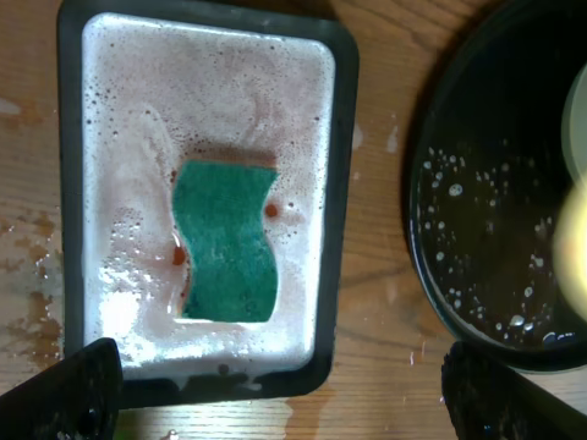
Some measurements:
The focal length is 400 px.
Going by depth from the camera, is the spot at (152,188) the nearer one relative to the spot at (418,138)?
A. Yes
B. No
A
Going by depth from the camera, is the spot at (330,251) the nearer one relative to the spot at (519,204)?
A. Yes
B. No
A
Going by depth from the camera, is the spot at (362,336) the nearer one relative to the spot at (111,132)?
A. Yes
B. No
B
